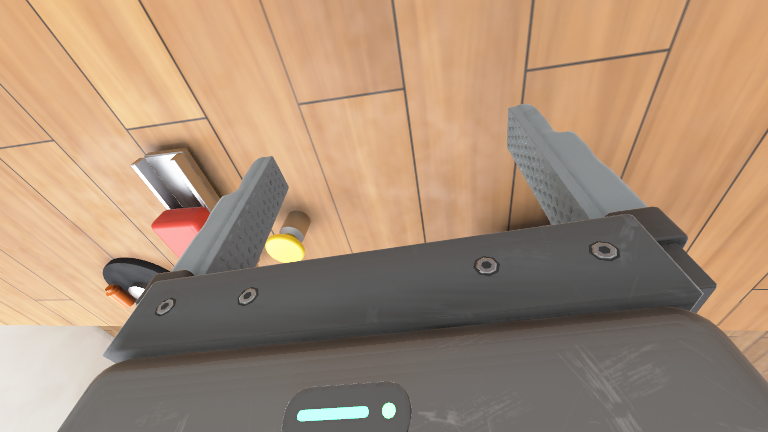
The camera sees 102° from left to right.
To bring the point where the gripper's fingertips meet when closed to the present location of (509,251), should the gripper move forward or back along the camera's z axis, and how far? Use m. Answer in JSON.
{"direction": "back", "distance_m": 0.089}

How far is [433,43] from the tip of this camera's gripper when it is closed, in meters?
0.202

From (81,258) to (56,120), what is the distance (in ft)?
1.118

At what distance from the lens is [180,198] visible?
1.456ft

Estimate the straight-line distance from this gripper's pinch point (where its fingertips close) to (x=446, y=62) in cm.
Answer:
20.5

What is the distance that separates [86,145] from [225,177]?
18.8 centimetres

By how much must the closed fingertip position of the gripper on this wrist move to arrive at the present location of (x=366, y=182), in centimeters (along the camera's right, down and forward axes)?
(-2.5, -1.3, 26.3)

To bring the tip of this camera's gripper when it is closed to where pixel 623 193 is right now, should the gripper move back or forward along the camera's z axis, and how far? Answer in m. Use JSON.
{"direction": "back", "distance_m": 0.068}

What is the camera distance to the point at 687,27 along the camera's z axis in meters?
0.266

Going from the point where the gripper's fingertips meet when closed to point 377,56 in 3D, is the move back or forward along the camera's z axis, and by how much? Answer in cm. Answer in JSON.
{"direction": "forward", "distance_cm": 15.8}

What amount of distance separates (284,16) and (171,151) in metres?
0.230

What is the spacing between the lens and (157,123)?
1.267 feet

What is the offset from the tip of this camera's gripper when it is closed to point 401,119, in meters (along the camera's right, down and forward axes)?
(0.018, -0.077, 0.199)

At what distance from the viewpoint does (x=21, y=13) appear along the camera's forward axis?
31.7cm

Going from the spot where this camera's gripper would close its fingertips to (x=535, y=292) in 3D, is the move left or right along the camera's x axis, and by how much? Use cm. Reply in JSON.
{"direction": "right", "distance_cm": 2.4}

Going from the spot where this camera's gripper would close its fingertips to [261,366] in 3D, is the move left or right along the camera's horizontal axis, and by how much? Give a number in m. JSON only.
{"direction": "left", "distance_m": 0.023}

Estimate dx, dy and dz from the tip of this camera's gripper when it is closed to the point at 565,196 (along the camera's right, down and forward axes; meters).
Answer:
(0.051, 0.026, -0.059)

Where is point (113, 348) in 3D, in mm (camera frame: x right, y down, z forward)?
(-57, 28, 65)

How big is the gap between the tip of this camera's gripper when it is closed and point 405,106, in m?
0.210

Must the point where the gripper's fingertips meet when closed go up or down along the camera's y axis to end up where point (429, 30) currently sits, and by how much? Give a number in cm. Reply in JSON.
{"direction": "up", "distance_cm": 14.1}
